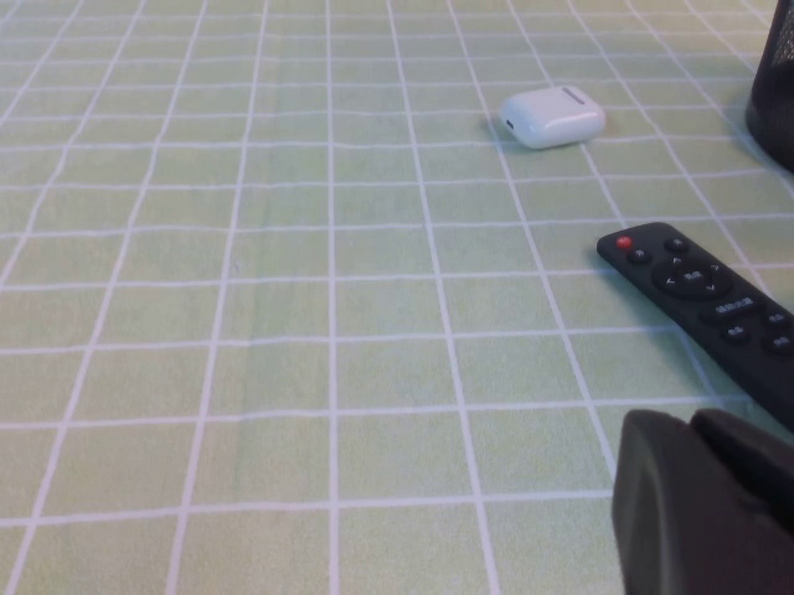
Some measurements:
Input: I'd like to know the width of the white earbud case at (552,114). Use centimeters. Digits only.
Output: 5.3
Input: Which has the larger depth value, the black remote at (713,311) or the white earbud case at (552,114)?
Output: white earbud case
